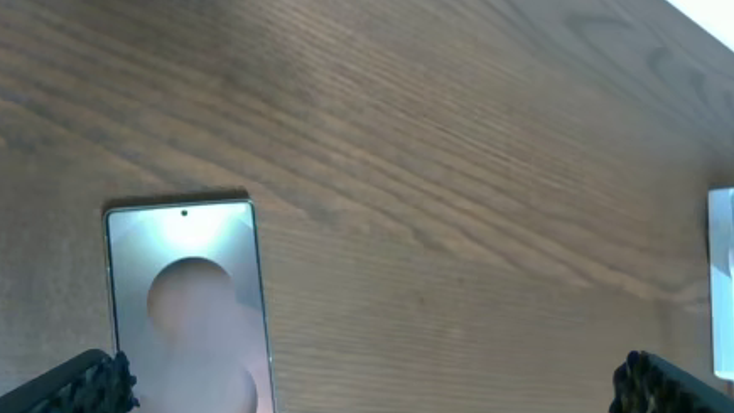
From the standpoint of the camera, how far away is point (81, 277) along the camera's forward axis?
269mm

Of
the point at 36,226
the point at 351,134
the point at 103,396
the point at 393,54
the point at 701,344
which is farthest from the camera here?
the point at 701,344

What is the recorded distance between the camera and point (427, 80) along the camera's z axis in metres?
0.41

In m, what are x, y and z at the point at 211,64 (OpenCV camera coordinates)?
(-0.090, -0.083, 0.317)

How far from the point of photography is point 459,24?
43.1 centimetres

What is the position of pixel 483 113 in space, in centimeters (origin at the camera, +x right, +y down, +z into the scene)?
(9.3, -7.4, 43.3)

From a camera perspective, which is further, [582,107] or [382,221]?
[582,107]

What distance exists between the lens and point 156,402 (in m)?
0.28

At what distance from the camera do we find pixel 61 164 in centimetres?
27.0

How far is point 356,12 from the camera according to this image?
0.38 m

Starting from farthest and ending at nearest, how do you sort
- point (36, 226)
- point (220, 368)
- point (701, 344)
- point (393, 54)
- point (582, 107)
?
1. point (701, 344)
2. point (582, 107)
3. point (393, 54)
4. point (220, 368)
5. point (36, 226)

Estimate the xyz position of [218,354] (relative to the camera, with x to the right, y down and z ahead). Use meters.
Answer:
(-0.078, 0.078, 0.293)

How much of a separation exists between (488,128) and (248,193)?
209mm

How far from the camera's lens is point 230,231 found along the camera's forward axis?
0.991 feet

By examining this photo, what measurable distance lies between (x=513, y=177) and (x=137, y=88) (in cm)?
28.9

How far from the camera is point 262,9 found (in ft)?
1.11

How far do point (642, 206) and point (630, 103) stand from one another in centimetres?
10.6

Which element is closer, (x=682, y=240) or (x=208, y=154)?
(x=208, y=154)

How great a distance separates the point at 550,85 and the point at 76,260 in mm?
399

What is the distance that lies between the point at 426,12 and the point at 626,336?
0.34 metres

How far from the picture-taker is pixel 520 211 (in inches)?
17.46

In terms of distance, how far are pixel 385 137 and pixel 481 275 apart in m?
0.13

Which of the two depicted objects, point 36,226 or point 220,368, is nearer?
point 36,226
